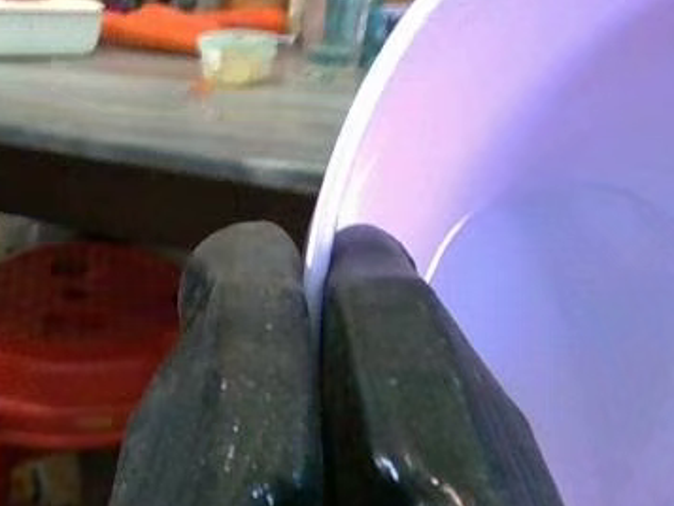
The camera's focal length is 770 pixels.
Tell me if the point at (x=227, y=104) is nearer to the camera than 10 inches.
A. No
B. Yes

A. No

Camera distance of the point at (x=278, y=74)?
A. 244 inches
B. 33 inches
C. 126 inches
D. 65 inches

B. 33 inches

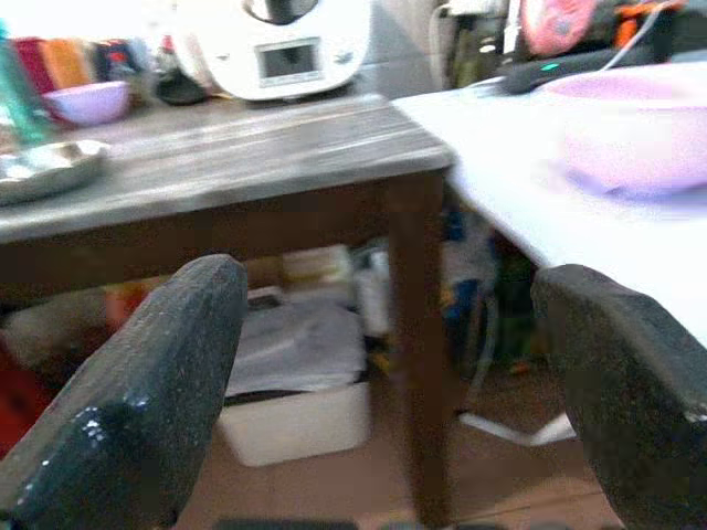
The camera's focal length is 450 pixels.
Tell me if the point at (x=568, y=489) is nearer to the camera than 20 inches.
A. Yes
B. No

B. No

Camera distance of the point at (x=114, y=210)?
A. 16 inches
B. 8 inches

A. 16 inches

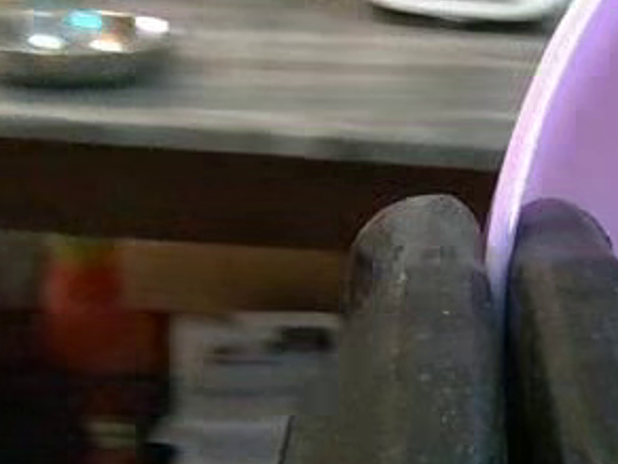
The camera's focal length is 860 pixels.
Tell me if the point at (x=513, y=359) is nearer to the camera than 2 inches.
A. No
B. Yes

A. No

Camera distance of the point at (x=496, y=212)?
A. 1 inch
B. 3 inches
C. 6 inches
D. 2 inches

B. 3 inches

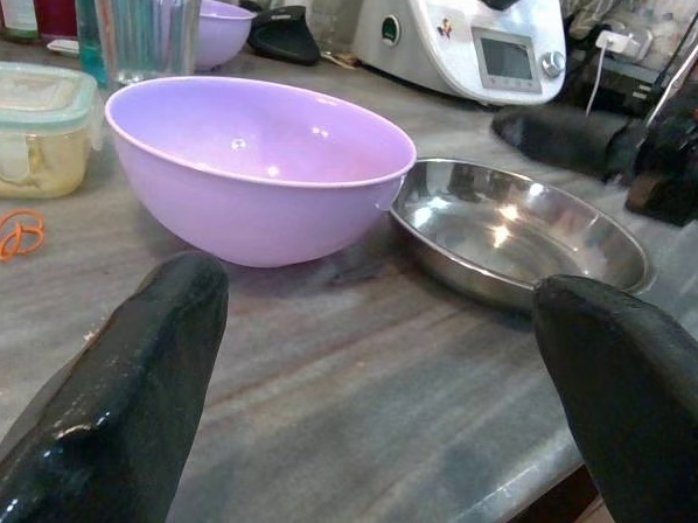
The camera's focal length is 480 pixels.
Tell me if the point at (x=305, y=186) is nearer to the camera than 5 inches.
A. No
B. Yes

A. No

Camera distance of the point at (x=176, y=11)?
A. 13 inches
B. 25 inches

A. 13 inches

